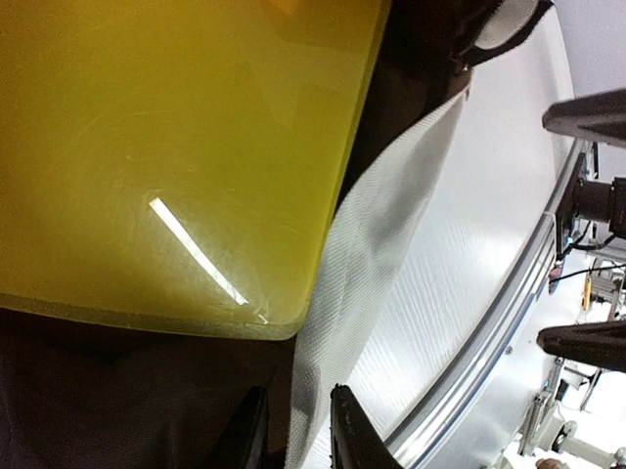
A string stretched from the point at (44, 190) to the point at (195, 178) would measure 0.03 meters.
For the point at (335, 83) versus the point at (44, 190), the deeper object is the point at (335, 83).
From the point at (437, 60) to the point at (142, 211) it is 0.11 meters.
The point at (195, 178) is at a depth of 0.07 meters.
